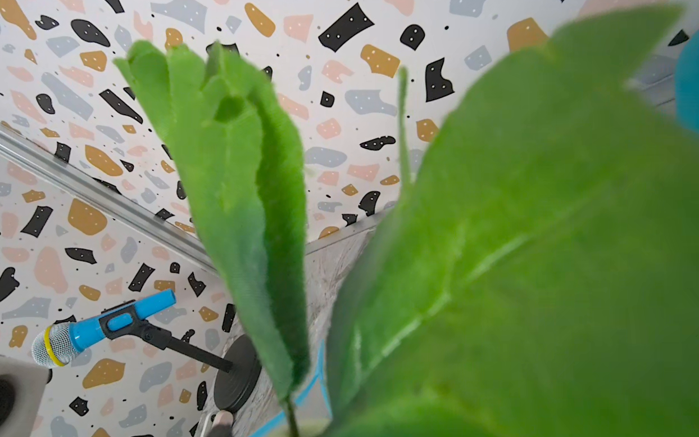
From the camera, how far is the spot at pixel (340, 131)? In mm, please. 465
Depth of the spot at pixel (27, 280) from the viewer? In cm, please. 55.6
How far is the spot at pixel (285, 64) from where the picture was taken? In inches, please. 16.0
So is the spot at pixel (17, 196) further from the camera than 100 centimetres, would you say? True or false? False
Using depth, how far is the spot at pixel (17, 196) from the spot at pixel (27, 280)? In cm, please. 13.3
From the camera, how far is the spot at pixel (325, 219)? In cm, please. 60.7
